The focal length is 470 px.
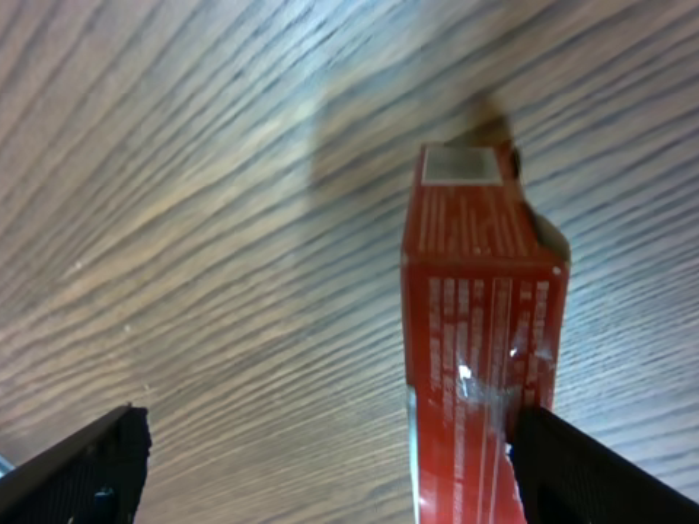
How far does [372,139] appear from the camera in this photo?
148mm

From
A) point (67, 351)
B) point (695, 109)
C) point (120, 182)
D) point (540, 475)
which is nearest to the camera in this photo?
point (540, 475)

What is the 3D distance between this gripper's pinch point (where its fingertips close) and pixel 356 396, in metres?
0.11

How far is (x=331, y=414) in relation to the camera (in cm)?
21.0

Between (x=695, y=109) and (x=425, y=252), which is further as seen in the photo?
(x=695, y=109)

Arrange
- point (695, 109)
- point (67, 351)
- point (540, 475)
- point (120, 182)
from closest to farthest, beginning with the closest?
point (540, 475) → point (695, 109) → point (120, 182) → point (67, 351)

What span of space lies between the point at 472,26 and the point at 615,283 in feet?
0.31

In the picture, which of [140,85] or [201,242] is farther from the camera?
[201,242]

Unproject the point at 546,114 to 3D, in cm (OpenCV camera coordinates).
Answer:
(5.6, -4.2, 13.7)

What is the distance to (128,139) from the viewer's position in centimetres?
16.0

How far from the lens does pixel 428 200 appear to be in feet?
0.35

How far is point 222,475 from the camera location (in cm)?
24.4

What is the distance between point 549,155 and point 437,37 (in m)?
0.05

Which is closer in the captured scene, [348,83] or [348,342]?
[348,83]

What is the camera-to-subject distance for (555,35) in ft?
0.42

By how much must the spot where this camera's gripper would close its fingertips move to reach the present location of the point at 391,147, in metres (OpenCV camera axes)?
(0.018, -0.070, 0.054)

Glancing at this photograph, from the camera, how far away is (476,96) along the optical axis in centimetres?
13.8

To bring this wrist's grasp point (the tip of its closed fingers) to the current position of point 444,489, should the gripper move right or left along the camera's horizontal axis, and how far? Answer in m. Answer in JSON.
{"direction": "right", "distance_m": 0.026}

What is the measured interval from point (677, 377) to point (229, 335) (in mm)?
169

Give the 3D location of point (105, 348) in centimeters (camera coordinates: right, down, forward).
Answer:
(-11.3, 4.0, 21.2)

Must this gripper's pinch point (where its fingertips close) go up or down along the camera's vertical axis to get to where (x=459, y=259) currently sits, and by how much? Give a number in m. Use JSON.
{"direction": "up", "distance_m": 0.035}

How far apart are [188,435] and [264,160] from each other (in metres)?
0.15

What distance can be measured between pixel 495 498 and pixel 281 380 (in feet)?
0.39

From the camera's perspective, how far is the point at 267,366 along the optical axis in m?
0.20

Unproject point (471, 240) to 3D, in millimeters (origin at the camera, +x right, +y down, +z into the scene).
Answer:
(22, -4, 88)

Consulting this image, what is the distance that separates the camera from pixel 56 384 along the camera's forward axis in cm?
23.1

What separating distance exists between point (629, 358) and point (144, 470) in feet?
0.53
